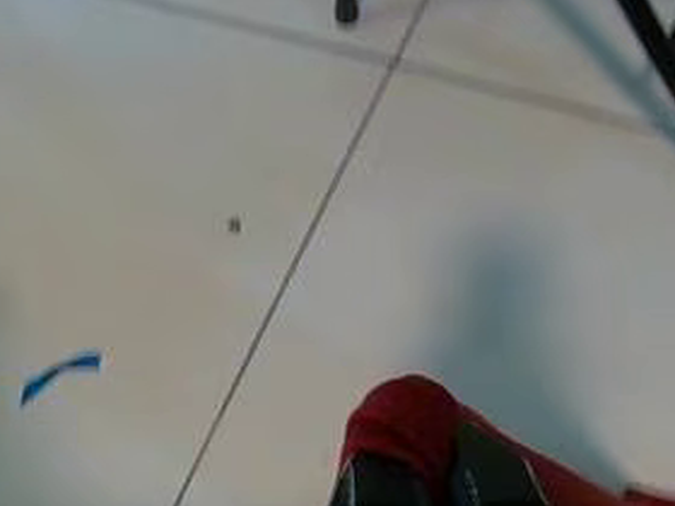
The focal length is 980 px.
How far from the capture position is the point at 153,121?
973mm

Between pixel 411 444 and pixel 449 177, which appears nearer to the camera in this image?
pixel 411 444

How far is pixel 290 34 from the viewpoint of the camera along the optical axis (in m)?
0.977

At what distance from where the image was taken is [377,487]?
85 mm

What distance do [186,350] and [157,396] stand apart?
0.156ft

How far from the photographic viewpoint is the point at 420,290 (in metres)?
0.832

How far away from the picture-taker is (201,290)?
884mm

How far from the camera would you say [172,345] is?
2.848ft

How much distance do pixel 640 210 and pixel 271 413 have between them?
35.3 centimetres

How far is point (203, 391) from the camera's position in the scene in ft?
2.764

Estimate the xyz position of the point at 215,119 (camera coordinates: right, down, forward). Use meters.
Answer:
(-0.119, -0.128, 0.956)

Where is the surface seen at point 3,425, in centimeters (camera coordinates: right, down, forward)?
(-30.5, 15.8, 87.6)

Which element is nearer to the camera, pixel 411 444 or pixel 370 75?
pixel 411 444

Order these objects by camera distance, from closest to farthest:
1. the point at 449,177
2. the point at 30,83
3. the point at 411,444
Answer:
the point at 411,444 < the point at 449,177 < the point at 30,83

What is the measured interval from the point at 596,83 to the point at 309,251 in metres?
0.296

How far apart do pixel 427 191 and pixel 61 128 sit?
388 millimetres

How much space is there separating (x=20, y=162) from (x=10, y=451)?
11.78 inches

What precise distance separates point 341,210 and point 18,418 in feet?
1.144

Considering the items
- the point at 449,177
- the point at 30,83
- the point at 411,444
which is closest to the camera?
the point at 411,444

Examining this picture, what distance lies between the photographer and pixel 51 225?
3.119 ft

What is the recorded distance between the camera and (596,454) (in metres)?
0.736

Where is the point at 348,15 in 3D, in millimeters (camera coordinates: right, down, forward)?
(10, -229, 960)

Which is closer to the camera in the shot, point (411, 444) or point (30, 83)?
point (411, 444)
